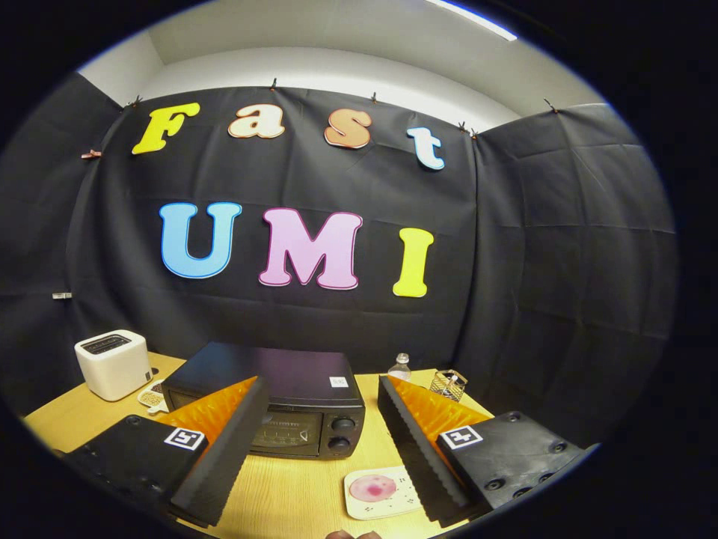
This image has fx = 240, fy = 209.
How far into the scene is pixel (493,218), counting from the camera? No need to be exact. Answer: 105 cm
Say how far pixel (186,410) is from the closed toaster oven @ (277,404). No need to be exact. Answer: 26 cm
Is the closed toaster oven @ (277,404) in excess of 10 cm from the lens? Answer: yes
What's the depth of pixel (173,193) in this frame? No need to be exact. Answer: 68 cm
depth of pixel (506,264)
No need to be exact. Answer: 98 cm
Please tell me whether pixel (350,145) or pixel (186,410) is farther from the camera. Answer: pixel (350,145)
